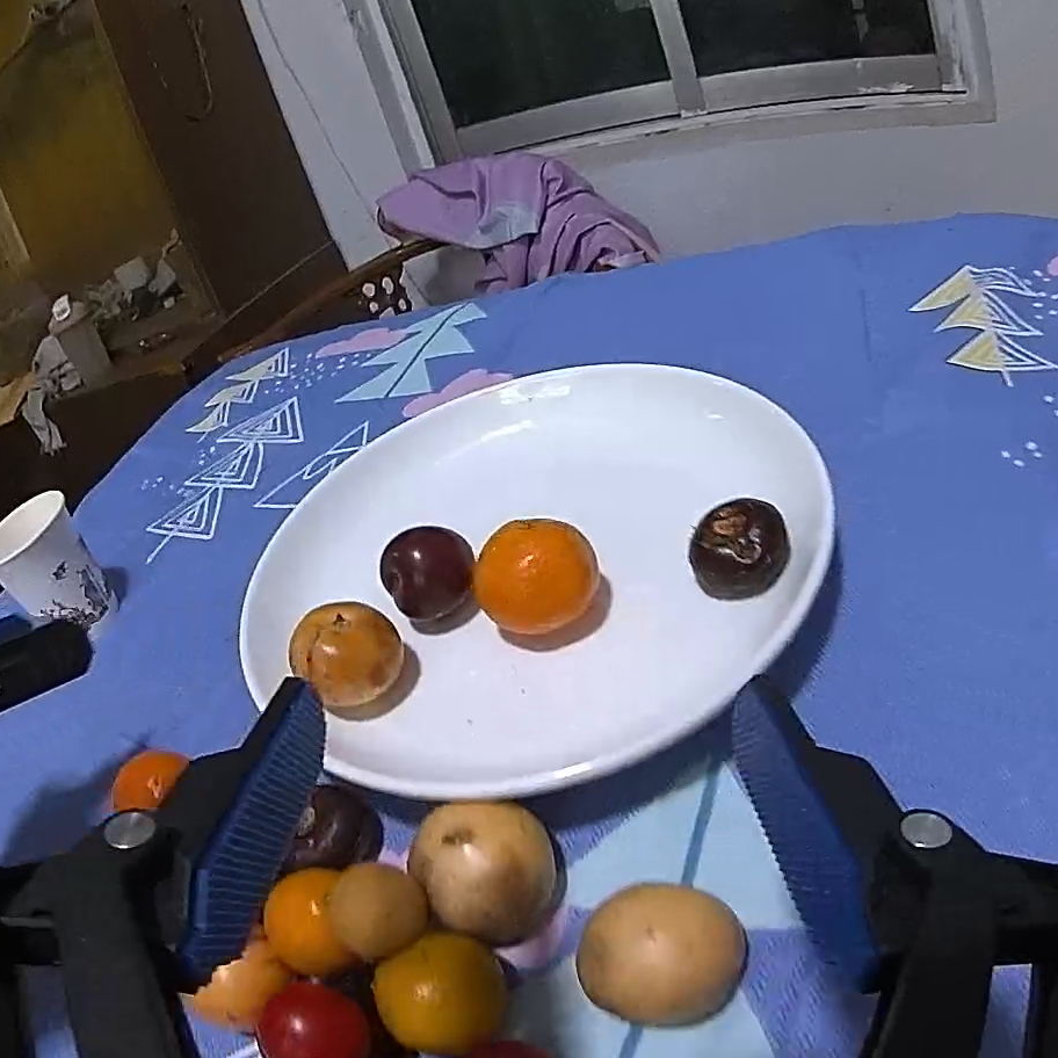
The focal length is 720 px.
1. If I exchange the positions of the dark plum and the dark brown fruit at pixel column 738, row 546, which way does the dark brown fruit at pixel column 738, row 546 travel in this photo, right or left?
left
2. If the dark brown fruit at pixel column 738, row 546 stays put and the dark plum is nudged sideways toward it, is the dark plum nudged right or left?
right
